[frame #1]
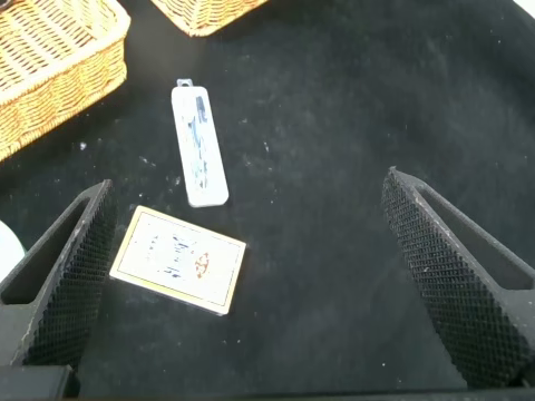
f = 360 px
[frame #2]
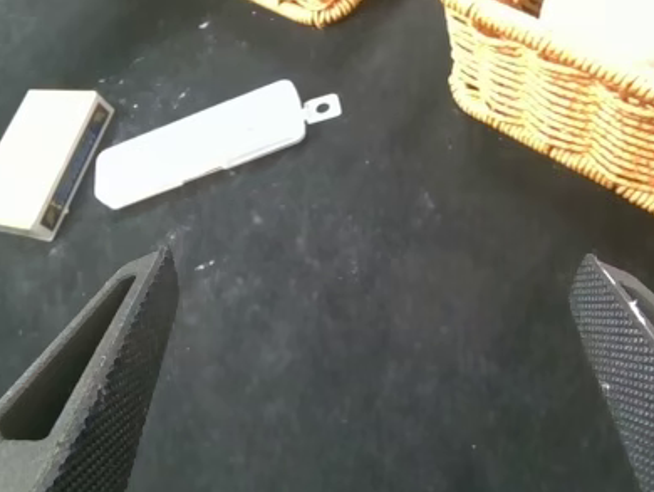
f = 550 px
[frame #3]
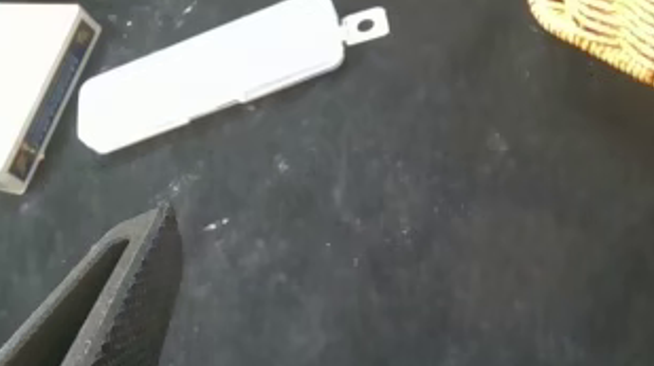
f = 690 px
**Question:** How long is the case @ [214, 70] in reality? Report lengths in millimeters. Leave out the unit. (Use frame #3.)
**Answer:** 146

